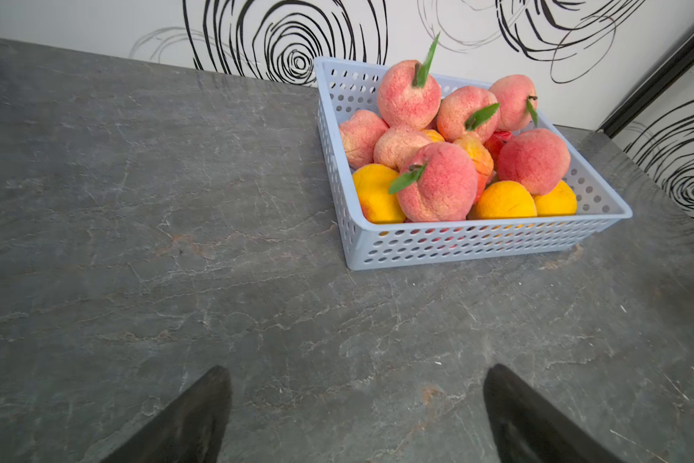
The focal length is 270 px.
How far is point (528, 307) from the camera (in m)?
0.303
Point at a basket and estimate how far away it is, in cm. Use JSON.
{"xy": [400, 244], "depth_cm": 24.4}
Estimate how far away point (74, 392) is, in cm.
17.7
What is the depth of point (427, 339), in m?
0.254
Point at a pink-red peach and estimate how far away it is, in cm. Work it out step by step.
Position in the image: (437, 198)
Opposite edges: (412, 182), (477, 180)
Size in the image = sqrt((477 - 412)^2 + (182 - 180)^2) = 65 px
Real size ≈ 5.1 cm
Depth = focal length * real size / size in the image = 270 * 5.1 / 65 = 21.2 cm
